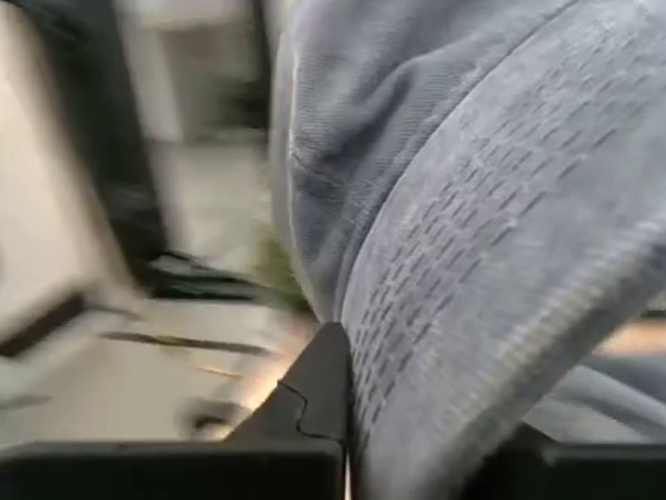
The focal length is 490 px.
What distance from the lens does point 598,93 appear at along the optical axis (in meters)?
0.07

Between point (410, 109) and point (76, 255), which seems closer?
point (410, 109)

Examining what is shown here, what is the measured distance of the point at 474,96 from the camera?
8.5 centimetres

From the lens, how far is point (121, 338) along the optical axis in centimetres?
235.8

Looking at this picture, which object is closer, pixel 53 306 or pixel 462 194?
pixel 462 194

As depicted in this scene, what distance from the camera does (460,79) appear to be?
89 mm

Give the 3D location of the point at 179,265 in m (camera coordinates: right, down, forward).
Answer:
(-0.241, 0.025, 0.751)

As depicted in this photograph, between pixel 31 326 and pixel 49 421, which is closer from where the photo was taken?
pixel 49 421

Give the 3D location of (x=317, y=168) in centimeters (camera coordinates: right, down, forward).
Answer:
(-0.4, -1.8, 11.0)

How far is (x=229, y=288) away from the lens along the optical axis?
0.71 m

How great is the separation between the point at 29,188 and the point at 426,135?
100.64 inches

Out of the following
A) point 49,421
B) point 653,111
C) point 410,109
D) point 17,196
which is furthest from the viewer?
point 17,196

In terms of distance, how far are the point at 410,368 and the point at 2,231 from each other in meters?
2.48

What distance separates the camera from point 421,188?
0.280 ft

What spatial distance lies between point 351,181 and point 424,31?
0.03m

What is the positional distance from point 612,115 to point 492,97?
21mm

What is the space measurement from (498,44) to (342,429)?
0.07m

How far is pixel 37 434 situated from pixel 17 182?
3.664 feet

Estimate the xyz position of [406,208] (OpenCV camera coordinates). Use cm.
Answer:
(1.3, -0.7, 8.7)

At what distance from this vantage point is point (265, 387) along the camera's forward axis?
515mm

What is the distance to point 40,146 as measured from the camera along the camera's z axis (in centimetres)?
224.3

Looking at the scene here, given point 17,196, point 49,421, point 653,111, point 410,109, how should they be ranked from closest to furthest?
point 653,111 → point 410,109 → point 49,421 → point 17,196

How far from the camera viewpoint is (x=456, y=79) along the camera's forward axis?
9.0 centimetres
